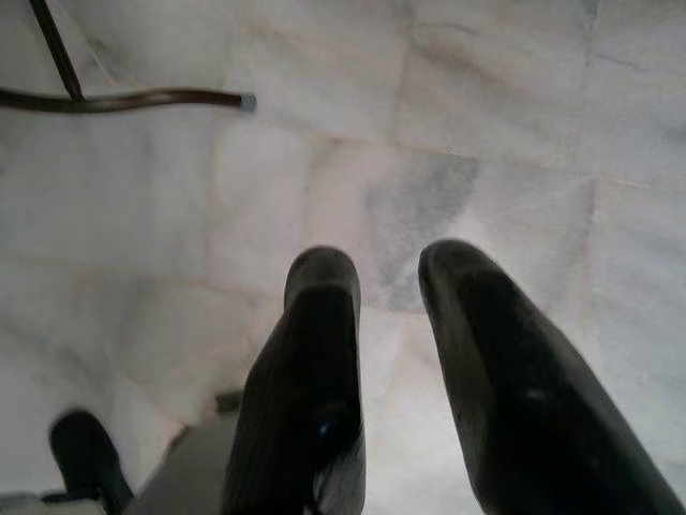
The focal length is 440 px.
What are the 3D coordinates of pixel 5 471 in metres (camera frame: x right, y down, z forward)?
(-0.489, 0.318, 0.619)

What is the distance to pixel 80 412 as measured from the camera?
0.63 m

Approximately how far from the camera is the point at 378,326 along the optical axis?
2.104ft

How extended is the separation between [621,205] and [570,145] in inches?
4.75

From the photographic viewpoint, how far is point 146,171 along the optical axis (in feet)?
2.19

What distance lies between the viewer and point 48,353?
634 millimetres

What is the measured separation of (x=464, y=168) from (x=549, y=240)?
170mm

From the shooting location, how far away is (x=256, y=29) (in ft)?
2.27

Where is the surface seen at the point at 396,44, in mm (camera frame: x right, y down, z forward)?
(83, -332, 687)

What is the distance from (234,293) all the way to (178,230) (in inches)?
5.13

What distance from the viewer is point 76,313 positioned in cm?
64.0

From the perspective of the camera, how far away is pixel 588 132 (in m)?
0.68

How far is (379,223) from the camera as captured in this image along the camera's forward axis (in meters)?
0.66

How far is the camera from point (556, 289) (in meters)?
0.65

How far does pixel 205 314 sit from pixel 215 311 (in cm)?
1.7

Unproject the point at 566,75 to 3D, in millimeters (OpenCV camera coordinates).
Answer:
(356, -282, 685)

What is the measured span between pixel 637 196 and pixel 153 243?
749mm

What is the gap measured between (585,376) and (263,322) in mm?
606
